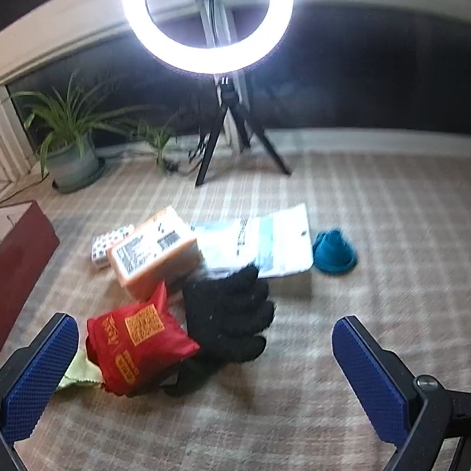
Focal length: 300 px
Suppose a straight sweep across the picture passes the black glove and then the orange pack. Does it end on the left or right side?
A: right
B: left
B: left
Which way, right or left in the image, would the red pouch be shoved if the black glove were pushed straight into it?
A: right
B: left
B: left
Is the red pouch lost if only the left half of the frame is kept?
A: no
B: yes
A: no
